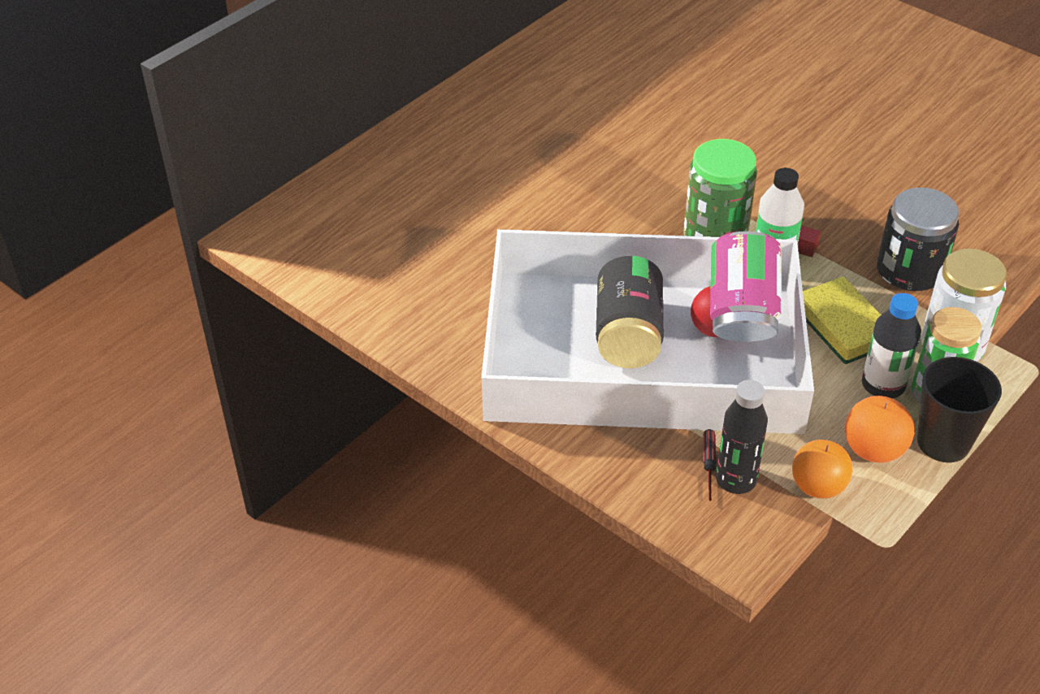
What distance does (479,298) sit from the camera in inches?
72.06

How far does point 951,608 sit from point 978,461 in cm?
31.7

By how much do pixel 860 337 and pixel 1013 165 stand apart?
1.541ft

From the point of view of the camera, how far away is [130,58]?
8.622 ft

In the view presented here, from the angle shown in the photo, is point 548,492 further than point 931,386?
Yes

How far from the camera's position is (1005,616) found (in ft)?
7.215

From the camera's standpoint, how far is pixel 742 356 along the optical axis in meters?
1.750

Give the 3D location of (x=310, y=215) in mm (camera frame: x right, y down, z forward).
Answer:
(-288, -181, 1948)

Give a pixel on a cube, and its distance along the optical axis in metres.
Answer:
(808,240), 1.864 metres

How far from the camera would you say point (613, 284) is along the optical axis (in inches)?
68.16

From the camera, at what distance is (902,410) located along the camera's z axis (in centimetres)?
160.0

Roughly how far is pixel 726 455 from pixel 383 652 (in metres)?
0.815

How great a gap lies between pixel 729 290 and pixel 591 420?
222mm

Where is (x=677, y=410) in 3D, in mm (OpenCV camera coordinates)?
(183, 74, 1649)

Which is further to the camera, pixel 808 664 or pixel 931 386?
pixel 808 664

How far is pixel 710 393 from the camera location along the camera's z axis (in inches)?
63.97

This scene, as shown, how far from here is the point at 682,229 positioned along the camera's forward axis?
1.922 meters

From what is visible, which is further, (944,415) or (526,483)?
(526,483)
